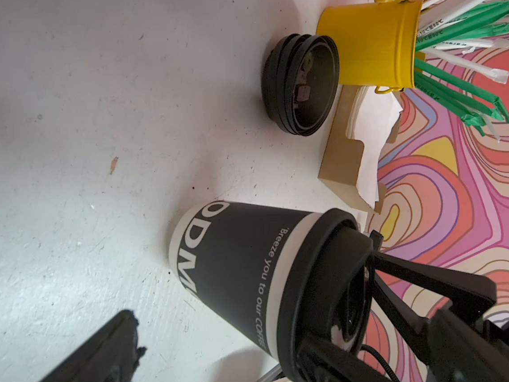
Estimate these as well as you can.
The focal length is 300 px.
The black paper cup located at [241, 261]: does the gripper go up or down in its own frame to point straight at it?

down

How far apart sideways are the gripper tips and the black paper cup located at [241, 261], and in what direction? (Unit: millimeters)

23 mm left

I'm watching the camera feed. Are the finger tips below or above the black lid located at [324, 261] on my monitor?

below

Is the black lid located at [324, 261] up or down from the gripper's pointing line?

down

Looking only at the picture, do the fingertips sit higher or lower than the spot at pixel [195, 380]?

higher

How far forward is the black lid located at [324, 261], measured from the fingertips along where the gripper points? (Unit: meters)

0.05 m

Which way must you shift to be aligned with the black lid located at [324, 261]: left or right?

right

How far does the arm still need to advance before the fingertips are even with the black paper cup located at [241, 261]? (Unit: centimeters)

6 cm

